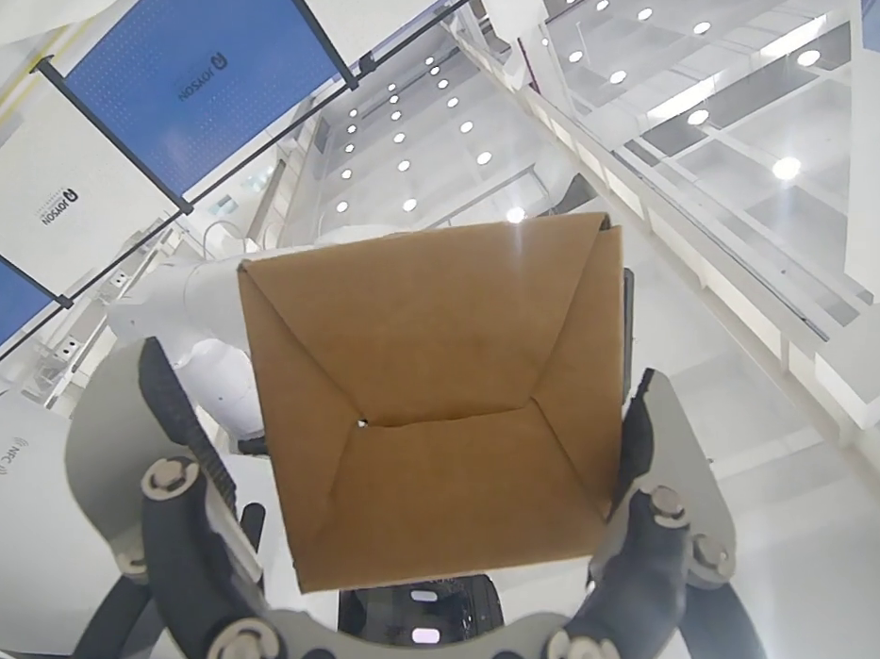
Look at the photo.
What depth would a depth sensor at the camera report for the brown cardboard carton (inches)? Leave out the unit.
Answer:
4.0
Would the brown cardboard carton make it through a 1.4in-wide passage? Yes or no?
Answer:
No.
